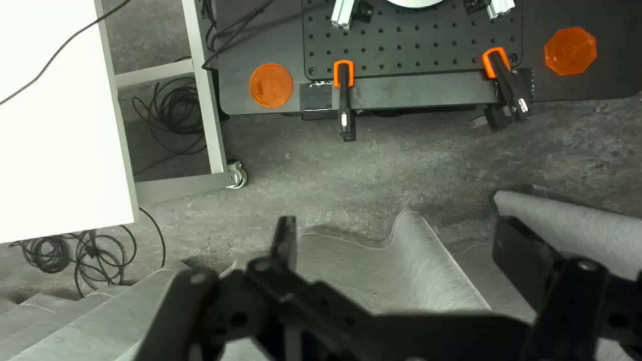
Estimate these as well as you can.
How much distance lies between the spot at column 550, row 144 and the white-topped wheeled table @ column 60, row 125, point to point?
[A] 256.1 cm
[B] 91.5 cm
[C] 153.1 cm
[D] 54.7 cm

[C]

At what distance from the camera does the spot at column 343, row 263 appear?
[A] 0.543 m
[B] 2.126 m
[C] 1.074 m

[C]

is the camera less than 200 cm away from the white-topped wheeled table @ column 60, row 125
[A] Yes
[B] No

[A]

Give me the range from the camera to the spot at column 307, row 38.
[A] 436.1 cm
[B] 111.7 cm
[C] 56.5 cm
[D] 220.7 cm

[C]

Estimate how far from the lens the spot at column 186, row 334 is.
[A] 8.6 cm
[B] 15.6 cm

[A]

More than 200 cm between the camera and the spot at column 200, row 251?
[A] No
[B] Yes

[A]

